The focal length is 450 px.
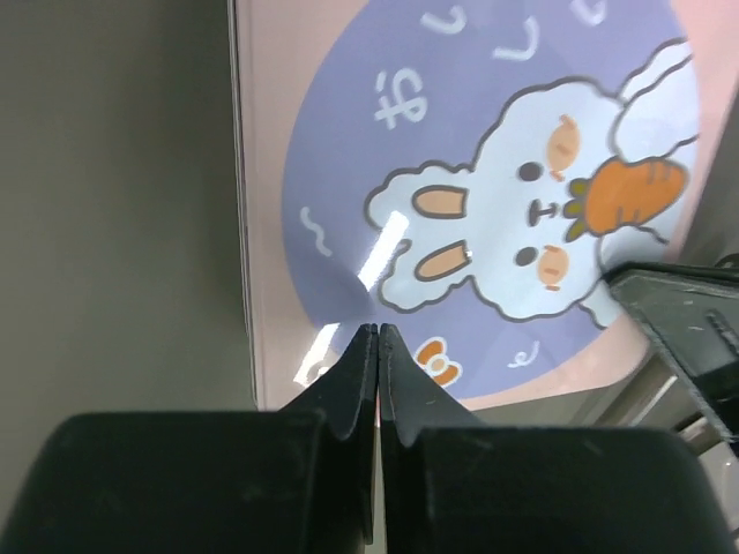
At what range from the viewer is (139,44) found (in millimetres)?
139

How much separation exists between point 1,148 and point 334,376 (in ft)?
0.435

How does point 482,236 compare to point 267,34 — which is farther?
point 482,236

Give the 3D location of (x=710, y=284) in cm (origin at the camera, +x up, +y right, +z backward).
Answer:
(-0.3, 12.8, -17.0)

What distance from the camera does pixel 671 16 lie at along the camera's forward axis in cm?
14.8

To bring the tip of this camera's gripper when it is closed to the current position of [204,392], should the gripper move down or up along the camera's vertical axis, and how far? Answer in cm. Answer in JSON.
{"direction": "down", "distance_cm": 3.4}

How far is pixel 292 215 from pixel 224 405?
0.388ft

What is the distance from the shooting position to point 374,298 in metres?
0.158

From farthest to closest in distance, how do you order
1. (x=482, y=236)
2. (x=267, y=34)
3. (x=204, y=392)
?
(x=204, y=392)
(x=482, y=236)
(x=267, y=34)

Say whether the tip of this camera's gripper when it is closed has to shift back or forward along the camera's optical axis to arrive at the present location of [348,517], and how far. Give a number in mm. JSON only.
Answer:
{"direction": "back", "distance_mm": 90}

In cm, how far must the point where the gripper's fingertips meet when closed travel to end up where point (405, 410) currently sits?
6.9

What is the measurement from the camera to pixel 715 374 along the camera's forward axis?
182 mm

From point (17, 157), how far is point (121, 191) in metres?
0.031

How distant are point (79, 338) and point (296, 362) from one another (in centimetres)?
9.2

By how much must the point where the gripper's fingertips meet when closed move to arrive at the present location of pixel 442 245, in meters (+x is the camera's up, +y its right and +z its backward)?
(0.031, 0.023, -0.009)

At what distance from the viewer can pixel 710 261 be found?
11.61 inches

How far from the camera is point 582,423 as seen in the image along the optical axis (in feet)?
0.109

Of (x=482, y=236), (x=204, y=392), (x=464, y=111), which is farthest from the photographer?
(x=204, y=392)

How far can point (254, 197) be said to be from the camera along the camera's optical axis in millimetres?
133

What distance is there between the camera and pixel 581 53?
145 millimetres

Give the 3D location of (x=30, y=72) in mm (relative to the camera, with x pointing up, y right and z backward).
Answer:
(63, -105, -136)

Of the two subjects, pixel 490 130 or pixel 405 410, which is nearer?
pixel 405 410

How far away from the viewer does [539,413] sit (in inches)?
11.68

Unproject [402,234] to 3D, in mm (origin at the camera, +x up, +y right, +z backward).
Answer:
(14, 9, -152)

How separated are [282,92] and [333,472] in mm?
107

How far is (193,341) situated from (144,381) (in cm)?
2.9

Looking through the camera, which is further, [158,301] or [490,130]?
[158,301]
